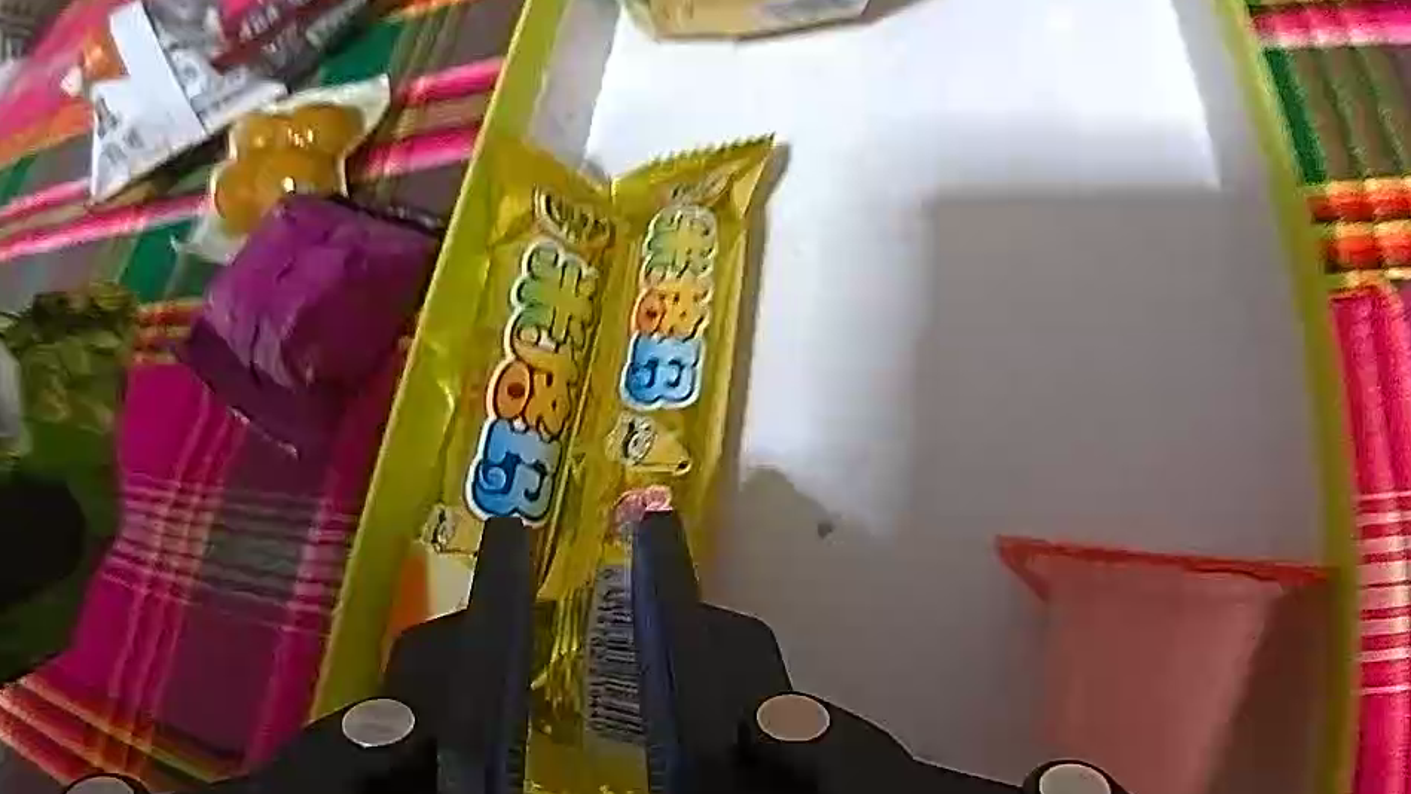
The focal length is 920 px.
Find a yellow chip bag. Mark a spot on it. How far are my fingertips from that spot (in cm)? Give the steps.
Where the fingertips would meet: pixel (584, 556), depth ~ 12.9 cm
Yellow chip bag: pixel (674, 302), depth ~ 16.0 cm
Forward = object depth - fingertip depth = 16.0 - 12.9 = 3.1 cm
Right of the fingertips ~ 1.6 cm
Down from the fingertips ~ -3.7 cm
Straight-line distance = sqrt(forward**2 + right**2 + down**2) = sqrt(3.1**2 + 1.6**2 + (-3.7)**2) = 5.1 cm
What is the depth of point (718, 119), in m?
0.209
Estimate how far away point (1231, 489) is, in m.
0.117
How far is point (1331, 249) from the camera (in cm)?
12.6
